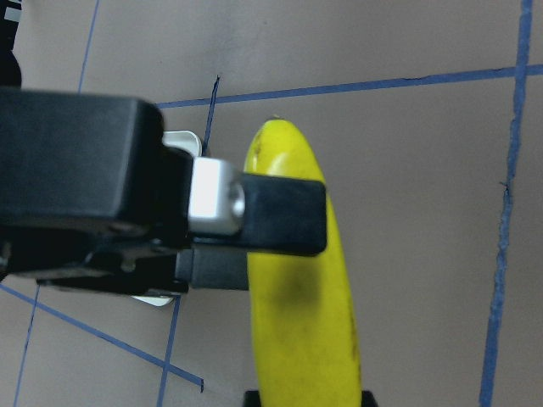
Pixel (493, 211) appears at a camera distance of 36 cm.
The vector from pixel (493, 211) to pixel (95, 203) has a length of 37 cm.
The z-distance from the camera to pixel (215, 387) is 51 cm.
